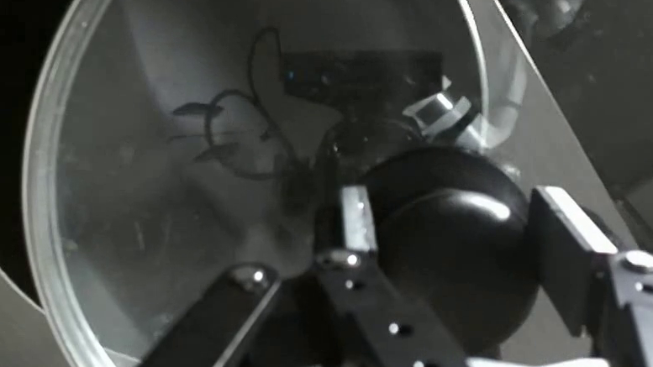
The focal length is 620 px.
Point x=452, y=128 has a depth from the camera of 207mm.
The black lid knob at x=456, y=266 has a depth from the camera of 155mm.
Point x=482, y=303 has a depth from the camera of 156mm.
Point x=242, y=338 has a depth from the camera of 103mm.
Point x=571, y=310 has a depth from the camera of 141mm.
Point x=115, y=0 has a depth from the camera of 191mm.
